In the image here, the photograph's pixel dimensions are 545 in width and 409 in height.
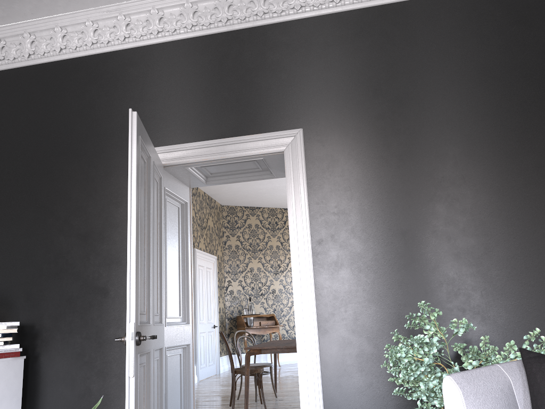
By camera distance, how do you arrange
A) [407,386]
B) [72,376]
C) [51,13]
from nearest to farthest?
[407,386] → [72,376] → [51,13]

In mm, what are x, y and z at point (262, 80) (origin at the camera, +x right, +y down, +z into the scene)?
(-82, -1119, 3949)

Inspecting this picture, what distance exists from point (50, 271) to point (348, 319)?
8.19ft

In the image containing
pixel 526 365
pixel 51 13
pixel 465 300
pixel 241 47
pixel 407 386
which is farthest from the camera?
pixel 51 13

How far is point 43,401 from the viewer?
3745 mm

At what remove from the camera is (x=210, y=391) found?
24.9ft

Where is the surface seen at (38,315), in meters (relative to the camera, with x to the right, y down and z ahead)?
(-1.94, 0.84, 3.91)

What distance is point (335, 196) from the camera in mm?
3624

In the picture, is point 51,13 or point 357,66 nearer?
point 357,66

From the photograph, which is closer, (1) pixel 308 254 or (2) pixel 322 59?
(1) pixel 308 254

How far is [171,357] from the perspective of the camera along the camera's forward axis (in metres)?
3.94

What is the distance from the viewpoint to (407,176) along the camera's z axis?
11.6 feet

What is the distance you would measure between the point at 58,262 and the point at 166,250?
0.91m

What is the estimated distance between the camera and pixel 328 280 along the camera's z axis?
350 centimetres

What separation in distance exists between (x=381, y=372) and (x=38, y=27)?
4260mm

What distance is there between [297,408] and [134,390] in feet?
11.7

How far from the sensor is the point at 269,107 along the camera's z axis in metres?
3.89

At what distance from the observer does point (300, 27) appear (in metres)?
3.98

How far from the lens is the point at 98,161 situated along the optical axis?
4.10m

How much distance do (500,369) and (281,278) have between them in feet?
32.6

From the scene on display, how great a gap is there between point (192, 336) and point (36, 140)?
89.3 inches

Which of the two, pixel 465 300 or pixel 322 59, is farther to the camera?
pixel 322 59

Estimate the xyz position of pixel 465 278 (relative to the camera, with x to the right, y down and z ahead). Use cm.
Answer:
(136, 45, 332)
